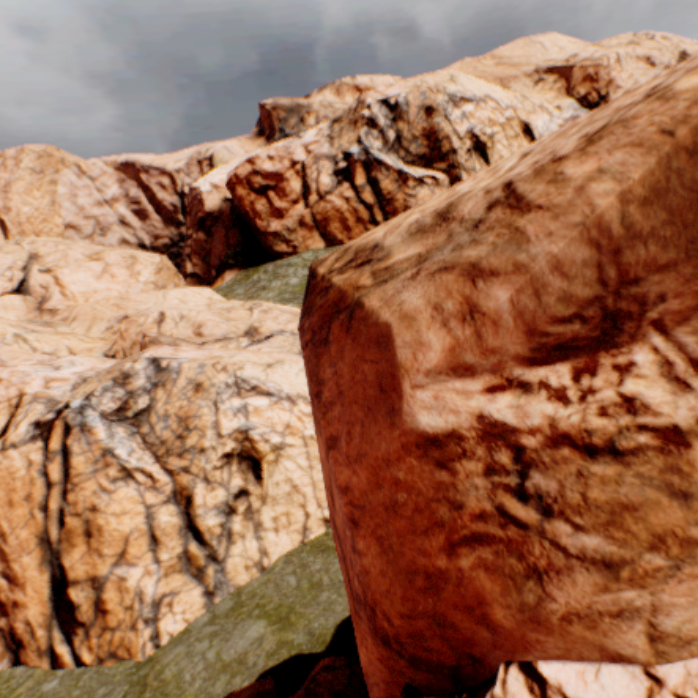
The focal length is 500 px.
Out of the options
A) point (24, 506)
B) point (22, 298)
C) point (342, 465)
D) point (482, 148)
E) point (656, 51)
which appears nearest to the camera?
point (342, 465)

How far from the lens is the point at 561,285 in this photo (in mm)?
2156

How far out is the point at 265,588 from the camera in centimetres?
1510

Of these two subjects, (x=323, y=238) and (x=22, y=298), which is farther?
(x=323, y=238)

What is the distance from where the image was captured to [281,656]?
12207 mm

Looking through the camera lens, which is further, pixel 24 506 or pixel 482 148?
pixel 482 148

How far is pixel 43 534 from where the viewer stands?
1621 centimetres

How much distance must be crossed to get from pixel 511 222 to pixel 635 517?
4.76ft

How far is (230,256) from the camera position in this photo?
62475 mm

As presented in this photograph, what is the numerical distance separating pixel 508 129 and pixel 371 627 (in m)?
61.9

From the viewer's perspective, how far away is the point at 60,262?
49.4 metres

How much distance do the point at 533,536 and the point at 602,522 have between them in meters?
0.31

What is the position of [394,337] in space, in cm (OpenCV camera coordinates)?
(24, -5, 255)

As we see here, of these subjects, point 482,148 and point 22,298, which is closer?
point 22,298

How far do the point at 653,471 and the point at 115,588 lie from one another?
16700 mm

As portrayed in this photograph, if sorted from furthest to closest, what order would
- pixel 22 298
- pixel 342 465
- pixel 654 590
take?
pixel 22 298 → pixel 342 465 → pixel 654 590

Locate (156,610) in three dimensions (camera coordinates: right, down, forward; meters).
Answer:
(-5.59, 7.72, 14.71)

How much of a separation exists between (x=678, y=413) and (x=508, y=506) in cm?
86

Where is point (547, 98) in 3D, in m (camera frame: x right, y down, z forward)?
(24.78, -30.68, 63.44)

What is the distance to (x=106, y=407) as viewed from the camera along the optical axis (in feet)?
57.7

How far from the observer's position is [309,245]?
56728 millimetres

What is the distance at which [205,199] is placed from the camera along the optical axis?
65.6 metres

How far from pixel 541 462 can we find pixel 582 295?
0.77 meters
